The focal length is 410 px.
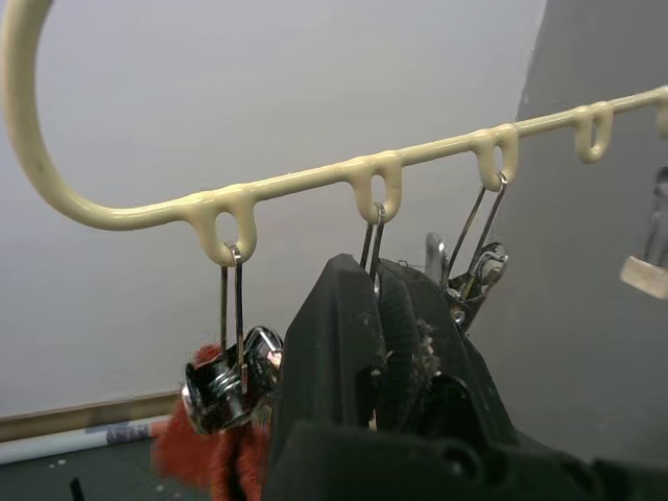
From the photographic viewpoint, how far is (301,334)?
74 millimetres

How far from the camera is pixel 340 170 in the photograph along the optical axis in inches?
4.59

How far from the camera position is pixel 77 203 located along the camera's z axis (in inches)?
3.84

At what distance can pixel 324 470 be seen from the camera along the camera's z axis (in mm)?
44

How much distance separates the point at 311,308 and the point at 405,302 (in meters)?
0.018

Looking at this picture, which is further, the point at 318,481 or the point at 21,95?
the point at 21,95

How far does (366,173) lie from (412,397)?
6.8cm

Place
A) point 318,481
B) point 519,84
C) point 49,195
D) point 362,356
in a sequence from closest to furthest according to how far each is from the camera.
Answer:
1. point 318,481
2. point 362,356
3. point 49,195
4. point 519,84

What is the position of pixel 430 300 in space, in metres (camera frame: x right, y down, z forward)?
(0.018, 0.010, 0.080)

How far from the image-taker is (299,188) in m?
0.113

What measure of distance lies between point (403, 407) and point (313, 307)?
24 mm

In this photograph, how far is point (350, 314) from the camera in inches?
2.81

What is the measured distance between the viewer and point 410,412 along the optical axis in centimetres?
6.5

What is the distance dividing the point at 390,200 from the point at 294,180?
0.033 meters

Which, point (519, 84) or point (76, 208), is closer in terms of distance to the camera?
point (76, 208)

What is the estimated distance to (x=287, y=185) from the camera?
111 millimetres

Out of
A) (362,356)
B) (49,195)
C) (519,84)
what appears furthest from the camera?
(519,84)

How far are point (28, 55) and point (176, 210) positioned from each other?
0.042 m

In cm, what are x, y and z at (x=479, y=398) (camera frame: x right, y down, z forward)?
(2.2, 2.3, 6.3)

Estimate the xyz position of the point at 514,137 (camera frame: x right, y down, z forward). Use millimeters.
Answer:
(61, -39, 142)

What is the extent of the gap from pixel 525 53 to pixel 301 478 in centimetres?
100.8

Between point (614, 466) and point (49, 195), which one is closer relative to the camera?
point (614, 466)

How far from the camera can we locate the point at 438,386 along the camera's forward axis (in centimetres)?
6.5
